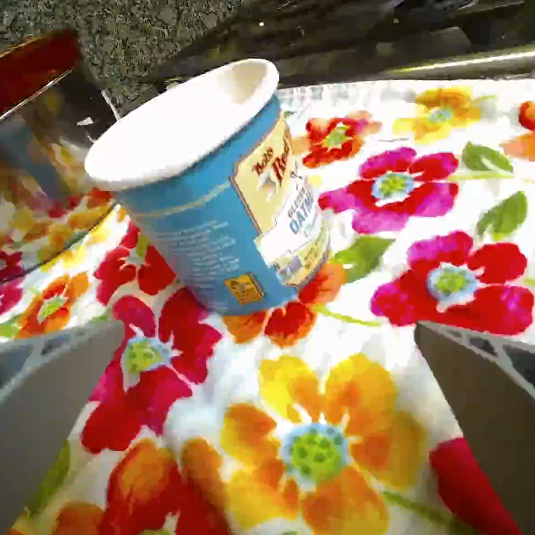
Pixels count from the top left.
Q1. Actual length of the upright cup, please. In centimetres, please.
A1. 11.3

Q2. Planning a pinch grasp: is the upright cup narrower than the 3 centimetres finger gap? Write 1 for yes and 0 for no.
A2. 0

